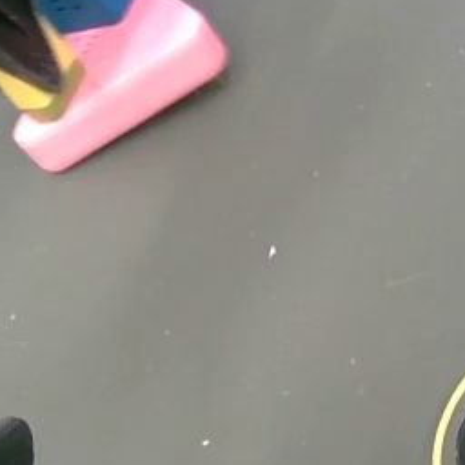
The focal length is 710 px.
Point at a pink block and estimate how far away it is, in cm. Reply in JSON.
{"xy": [146, 60], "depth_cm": 40.6}
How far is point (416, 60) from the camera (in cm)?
40.4
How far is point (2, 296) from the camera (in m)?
0.419
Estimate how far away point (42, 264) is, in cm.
42.0
